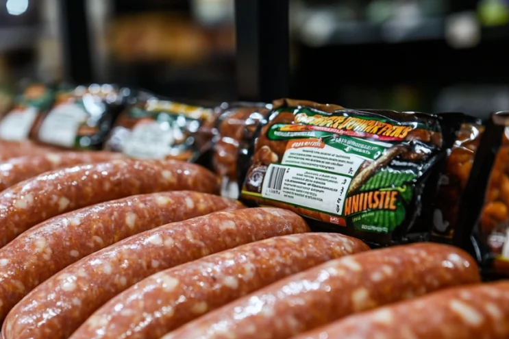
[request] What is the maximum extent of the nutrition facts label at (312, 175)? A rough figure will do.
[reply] 0.06 meters
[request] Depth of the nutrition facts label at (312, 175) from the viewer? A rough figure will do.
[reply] 0.51 meters
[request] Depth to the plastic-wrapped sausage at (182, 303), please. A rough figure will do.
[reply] 0.44 meters
